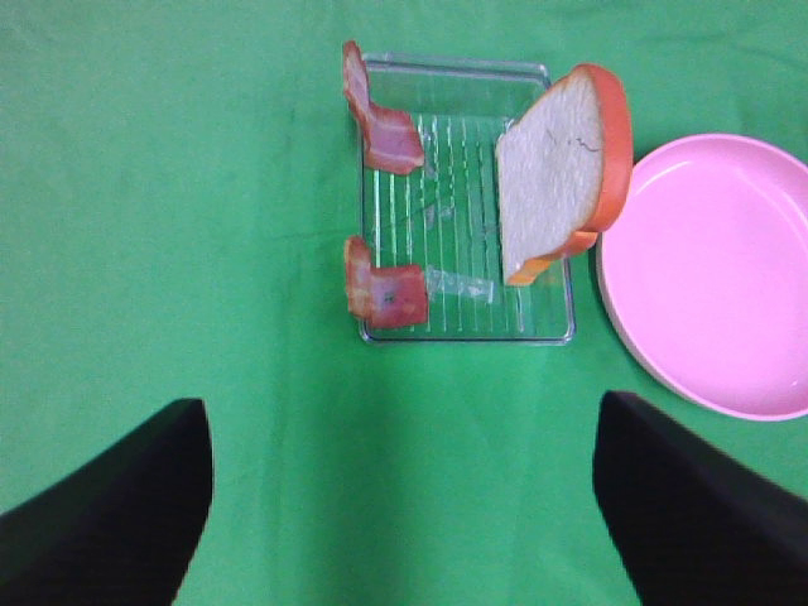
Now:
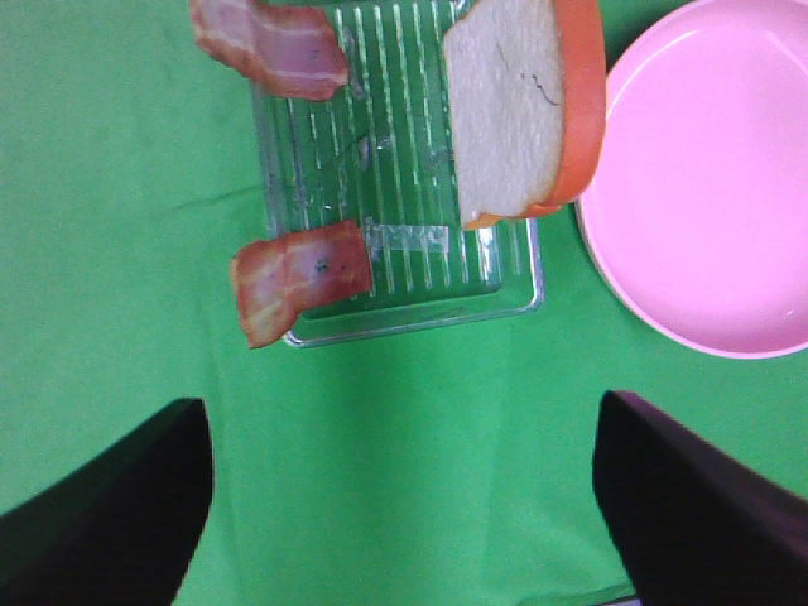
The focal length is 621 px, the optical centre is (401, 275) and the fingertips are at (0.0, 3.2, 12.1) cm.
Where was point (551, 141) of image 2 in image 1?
[592, 177]
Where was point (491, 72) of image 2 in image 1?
[540, 152]
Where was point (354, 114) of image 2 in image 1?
[425, 188]
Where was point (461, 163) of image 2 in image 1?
[508, 231]
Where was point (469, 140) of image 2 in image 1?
[516, 209]
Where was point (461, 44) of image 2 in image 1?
[513, 142]
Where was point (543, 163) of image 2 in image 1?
[585, 195]
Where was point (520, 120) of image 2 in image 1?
[566, 174]
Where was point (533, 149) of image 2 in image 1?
[576, 189]
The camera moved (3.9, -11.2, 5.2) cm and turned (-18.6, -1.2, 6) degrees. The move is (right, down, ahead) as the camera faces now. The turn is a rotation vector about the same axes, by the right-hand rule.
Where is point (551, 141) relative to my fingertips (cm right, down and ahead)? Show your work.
Same point in image 1: (592, 177)
Lens distortion: small
Without the rotation = (592, 177) rotated by (18.6, 1.2, -6) degrees = (606, -75)
Parallax in y = -75 - 141 = -216 px
Pixels from centre = -75 - 275 = -350 px
Depth = (focal length * move down - pixels from centre * move ahead) / parallax = (621 * (-11.2) - (-350) * 5.2) / (-216) = (-6955.2 - (-1820)) / (-216) = -5135.2 / (-216) = 23.8 cm
Right of the camera = (x - centre x) * depth / focal length = (551 - 401) * 23.8 / 621 = 5.7 cm
Down from the camera = (y - centre y) * depth / focal length = (141 - 275) * 23.8 / 621 = -5.1 cm
Offset = (right, down, depth) - fingertips = (5.7, -5.1, 23.8) - (0.0, 3.2, 12.1) = (5.7, -8.3, 11.7) cm
Is that point where the fingertips would close? no
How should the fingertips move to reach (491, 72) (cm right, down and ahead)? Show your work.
Same point in image 1: (540, 152)
Lens distortion: small
Without the rotation = (540, 152) rotated by (18.6, 1.2, -6) degrees = (546, -99)
Parallax in y = -99 - 72 = -171 px
Pixels from centre = -99 - 275 = -374 px
Depth = (focal length * move down - pixels from centre * move ahead) / parallax = (621 * (-11.2) - (-374) * 5.2) / (-171) = (-6955.2 - (-1944.8)) / (-171) = -5010.4 / (-171) = 29.3 cm
Right of the camera = (x - centre x) * depth / focal length = (491 - 401) * 29.3 / 621 = 4.2 cm
Down from the camera = (y - centre y) * depth / focal length = (72 - 275) * 29.3 / 621 = -9.6 cm
Offset = (right, down, depth) - fingertips = (4.2, -9.6, 29.3) - (0.0, 3.2, 12.1) = (4.2, -12.8, 17.2) cm
Is that point where the fingertips would close? no
